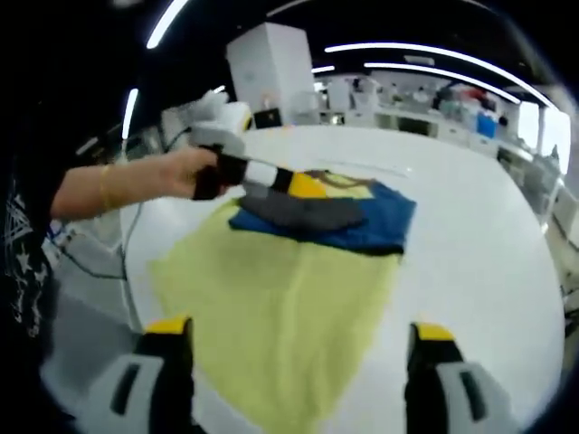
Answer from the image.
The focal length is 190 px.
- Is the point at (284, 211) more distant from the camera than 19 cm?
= yes
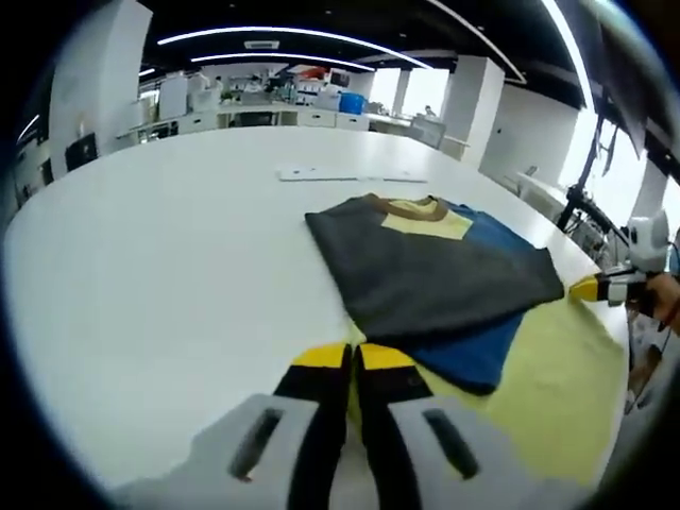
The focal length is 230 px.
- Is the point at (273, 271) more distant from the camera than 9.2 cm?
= yes
